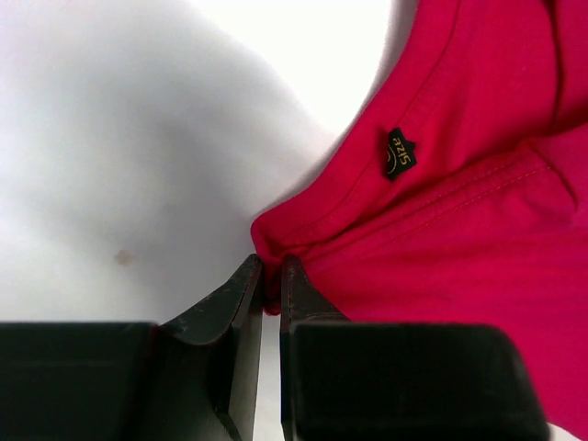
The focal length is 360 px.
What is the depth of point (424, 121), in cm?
13.7
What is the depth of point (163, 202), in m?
0.143
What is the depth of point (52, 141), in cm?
13.0
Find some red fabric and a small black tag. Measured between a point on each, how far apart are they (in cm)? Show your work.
Red fabric: at (474, 238), depth ≈ 15.2 cm
Small black tag: at (401, 149), depth ≈ 13.6 cm
Offset across the image ≈ 5.0 cm
Depth offset = 15.2 - 13.6 = 1.6 cm
Straight-line distance = √(offset across the image² + depth offset²) = √(5.0² + 1.6²) = 5.2 cm
